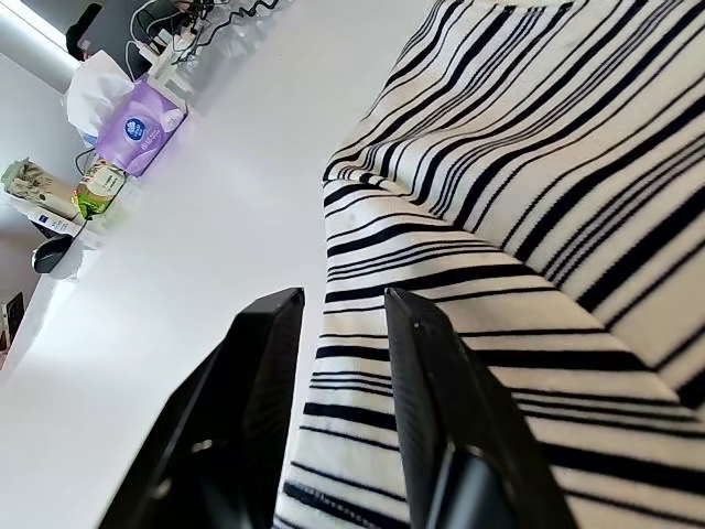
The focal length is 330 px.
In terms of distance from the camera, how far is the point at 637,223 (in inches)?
3.46

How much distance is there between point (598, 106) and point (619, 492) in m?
0.117

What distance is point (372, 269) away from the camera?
132mm

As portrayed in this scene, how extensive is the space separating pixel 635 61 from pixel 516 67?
47 millimetres

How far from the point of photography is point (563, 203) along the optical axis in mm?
102

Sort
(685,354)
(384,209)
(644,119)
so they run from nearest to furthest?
(685,354)
(644,119)
(384,209)

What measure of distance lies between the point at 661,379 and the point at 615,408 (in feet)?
0.038

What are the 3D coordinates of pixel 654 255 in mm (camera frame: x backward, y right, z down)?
(-83, 75, -7)

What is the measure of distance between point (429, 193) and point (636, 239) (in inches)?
2.76

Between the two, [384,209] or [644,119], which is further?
[384,209]

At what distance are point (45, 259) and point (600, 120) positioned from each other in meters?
0.899

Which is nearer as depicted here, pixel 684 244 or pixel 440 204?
pixel 684 244

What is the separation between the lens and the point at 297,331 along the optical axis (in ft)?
0.298

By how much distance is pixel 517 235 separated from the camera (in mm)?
108

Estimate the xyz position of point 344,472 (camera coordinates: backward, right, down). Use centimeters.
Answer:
(-10.1, -0.3, 5.7)

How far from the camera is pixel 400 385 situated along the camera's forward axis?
0.075 meters

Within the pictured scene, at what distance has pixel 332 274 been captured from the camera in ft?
0.471

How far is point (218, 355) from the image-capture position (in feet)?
0.215

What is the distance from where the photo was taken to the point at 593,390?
0.265ft

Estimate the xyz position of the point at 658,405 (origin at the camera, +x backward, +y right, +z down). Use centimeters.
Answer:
(-7.3, 6.7, 2.7)

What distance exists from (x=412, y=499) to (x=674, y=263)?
0.082 m

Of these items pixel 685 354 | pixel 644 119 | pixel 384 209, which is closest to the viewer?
pixel 685 354

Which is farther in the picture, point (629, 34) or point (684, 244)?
point (629, 34)
